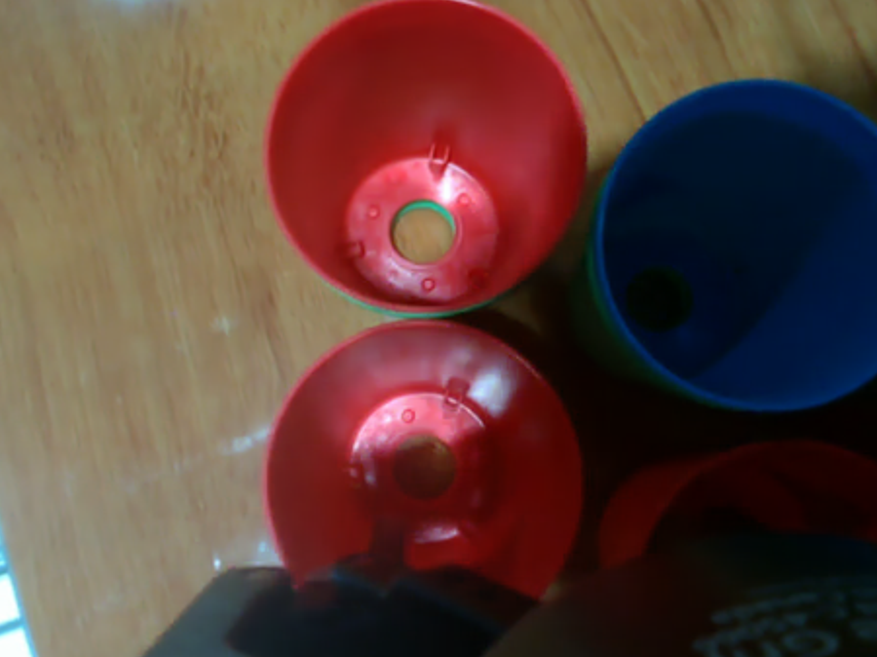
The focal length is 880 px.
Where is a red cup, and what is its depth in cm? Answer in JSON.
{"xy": [419, 385], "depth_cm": 29.5}
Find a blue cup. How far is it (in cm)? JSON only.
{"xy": [757, 273], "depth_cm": 28.0}
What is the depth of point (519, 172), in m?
0.264
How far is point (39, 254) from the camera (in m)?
0.311
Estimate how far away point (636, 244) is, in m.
0.294
